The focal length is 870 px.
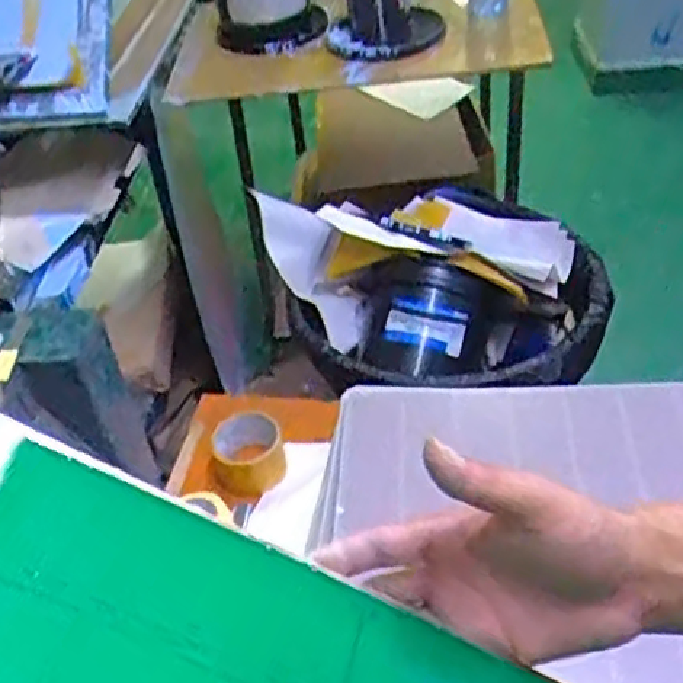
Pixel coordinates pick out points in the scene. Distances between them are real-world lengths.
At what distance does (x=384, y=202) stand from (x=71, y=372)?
3.082ft

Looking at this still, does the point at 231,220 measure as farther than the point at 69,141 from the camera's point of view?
Yes

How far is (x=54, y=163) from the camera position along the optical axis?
146.4cm

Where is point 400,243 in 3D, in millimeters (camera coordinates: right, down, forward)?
(91, -152, 1342)

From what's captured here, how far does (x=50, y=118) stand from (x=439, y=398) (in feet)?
2.624

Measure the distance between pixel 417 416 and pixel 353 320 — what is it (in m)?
0.400

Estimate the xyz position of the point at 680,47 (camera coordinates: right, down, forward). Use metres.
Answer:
(0.957, -0.830, 2.444)

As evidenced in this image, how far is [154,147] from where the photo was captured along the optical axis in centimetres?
160.7

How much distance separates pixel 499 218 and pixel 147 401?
0.909 m

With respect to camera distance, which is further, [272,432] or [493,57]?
[493,57]

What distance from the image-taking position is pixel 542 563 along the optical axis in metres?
0.395

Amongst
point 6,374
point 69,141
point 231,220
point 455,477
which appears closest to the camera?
point 455,477

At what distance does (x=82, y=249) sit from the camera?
157.3 cm

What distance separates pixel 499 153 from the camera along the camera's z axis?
7.946ft

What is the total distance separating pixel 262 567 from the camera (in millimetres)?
401

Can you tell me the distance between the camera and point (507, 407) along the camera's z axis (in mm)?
1049

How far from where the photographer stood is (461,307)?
4.425 feet

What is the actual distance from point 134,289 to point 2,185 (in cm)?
97.9

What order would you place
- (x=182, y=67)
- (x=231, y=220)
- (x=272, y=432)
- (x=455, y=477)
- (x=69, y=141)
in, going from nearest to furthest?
(x=455, y=477)
(x=272, y=432)
(x=69, y=141)
(x=182, y=67)
(x=231, y=220)

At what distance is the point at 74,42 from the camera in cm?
137.9

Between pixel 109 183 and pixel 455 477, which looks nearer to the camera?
pixel 455 477

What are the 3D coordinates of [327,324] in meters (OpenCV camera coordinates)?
(-0.023, -0.028, 1.452)

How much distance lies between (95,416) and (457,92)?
1.631 meters
